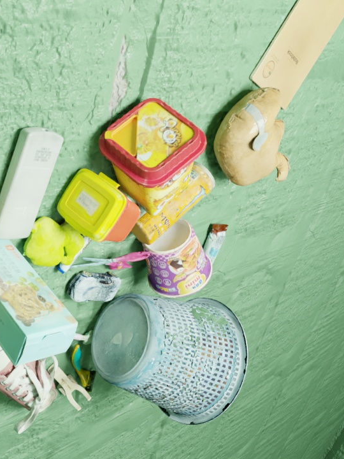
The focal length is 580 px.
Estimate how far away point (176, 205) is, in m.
0.89
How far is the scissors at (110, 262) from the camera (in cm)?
89.9
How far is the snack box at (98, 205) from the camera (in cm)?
79.3
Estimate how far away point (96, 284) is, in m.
0.92
